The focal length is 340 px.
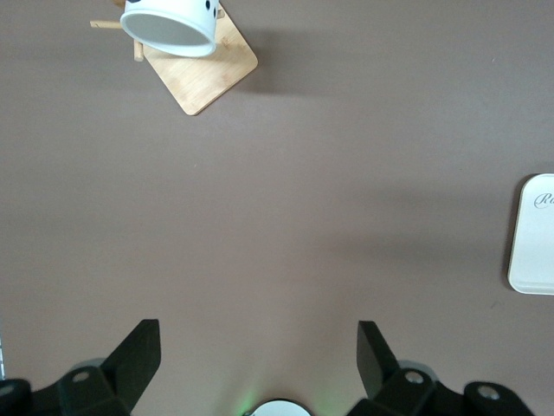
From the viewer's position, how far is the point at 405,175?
0.605 meters

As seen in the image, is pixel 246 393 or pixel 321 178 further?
pixel 246 393

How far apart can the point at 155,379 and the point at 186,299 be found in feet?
0.694

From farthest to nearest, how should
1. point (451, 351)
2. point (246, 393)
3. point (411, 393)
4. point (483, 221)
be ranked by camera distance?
point (246, 393)
point (451, 351)
point (483, 221)
point (411, 393)

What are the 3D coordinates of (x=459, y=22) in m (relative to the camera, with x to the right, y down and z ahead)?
(0.296, -0.313, 0.549)

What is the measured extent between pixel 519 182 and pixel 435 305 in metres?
0.270

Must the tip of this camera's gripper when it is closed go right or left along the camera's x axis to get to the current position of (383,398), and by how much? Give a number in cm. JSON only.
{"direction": "right", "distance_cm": 3.9}

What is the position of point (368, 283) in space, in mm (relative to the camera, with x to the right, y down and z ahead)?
(172, 140, 650)

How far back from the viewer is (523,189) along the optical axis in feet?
1.908

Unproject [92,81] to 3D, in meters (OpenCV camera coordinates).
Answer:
(-0.352, -0.245, 0.624)

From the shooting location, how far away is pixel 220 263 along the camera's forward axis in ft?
2.200

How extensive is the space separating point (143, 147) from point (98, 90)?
5.25 inches

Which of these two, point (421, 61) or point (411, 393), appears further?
point (421, 61)

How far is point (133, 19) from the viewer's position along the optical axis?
335 millimetres

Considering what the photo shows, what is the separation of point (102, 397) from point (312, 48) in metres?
0.597

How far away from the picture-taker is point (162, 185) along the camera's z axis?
0.650 meters

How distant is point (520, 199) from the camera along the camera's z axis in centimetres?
58.9

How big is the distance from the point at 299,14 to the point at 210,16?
0.932 feet

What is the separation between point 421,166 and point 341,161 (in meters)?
0.144

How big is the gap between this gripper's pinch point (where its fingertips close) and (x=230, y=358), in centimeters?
60.7

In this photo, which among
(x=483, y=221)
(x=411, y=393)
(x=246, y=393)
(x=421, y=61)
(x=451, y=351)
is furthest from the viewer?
(x=246, y=393)

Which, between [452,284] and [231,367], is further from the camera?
[231,367]

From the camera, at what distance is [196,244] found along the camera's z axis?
667mm

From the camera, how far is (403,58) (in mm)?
567

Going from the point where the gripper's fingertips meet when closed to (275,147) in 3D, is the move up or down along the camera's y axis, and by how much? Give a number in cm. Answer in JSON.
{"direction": "up", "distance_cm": 17.9}

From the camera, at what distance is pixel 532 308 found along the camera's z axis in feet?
2.068

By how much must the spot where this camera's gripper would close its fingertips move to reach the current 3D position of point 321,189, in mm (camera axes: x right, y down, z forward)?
(88, -104, 459)
